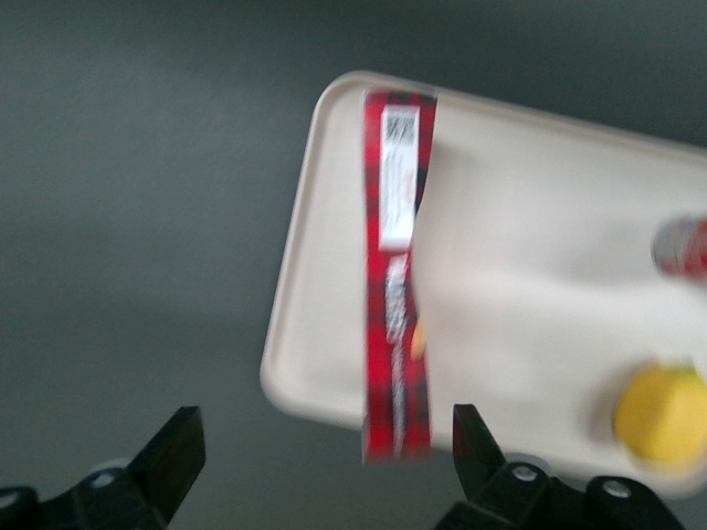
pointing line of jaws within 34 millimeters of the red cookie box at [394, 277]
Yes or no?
no
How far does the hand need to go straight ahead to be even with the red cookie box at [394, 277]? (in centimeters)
11.8 centimeters
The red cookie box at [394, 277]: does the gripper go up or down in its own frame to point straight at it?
up
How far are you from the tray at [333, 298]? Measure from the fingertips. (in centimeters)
18.7 centimeters
